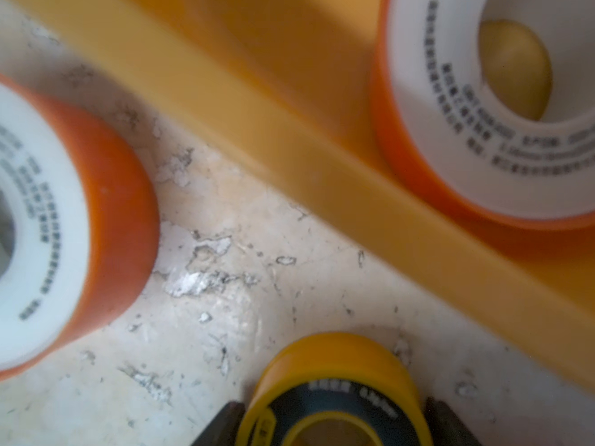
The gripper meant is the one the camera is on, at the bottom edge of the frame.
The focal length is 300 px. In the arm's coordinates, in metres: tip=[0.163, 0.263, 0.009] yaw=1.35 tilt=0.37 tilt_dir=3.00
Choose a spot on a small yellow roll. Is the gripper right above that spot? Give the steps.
Small yellow roll: at (336, 366)
Spot straight below the gripper: (326, 419)
Offset right in the image ≈ 0.004 m
Offset up in the image ≈ 0.023 m
Image right, in the arm's axes = (cos(yaw), sin(yaw)) = (cos(1.35), sin(1.35)) = (0.219, 0.976)
Image up, in the arm's axes = (-sin(yaw), cos(yaw)) = (-0.976, 0.219)
Move = offset right × image right + offset up × image up = 0.004 × (0.219, 0.976) + 0.023 × (-0.976, 0.219) = (-0.022, 0.009) m
New position = tip + move = (0.163, 0.263) + (-0.022, 0.009) = (0.141, 0.272) m
Length of the move = √((-0.022)² + 0.009²) = 0.024 m
Lined up (within 0.02 m)? 0.024 ≥ 0.02, so no
